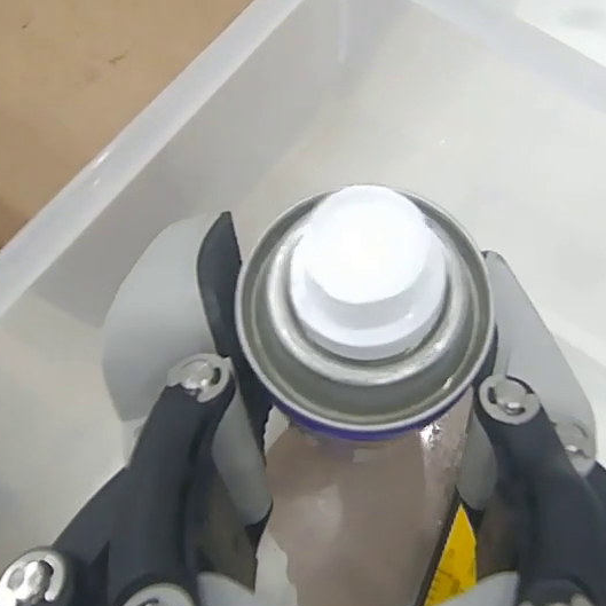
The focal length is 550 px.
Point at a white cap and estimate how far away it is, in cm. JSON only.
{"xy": [364, 276], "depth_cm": 9.1}
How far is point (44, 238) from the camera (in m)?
0.094
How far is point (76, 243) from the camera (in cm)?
9.7
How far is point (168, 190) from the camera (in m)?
0.115
